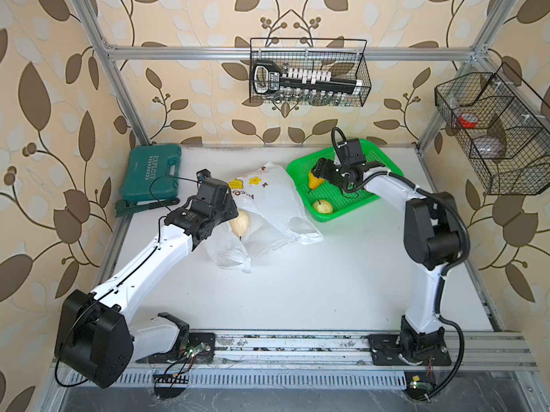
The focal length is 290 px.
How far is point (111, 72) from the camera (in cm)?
98.2
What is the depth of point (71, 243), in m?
0.81
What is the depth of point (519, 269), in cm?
79.8
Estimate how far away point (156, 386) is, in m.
0.71
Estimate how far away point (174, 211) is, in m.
0.59
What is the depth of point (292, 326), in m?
0.79
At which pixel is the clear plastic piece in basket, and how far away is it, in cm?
(482, 147), 73.7 cm
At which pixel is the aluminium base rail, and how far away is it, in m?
(488, 360), 0.746 m
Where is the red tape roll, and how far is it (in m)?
(469, 121), 0.831 m
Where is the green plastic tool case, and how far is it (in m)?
(151, 173), 1.082 m
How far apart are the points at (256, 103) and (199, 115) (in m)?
0.23
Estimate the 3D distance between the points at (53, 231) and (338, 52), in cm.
96.6
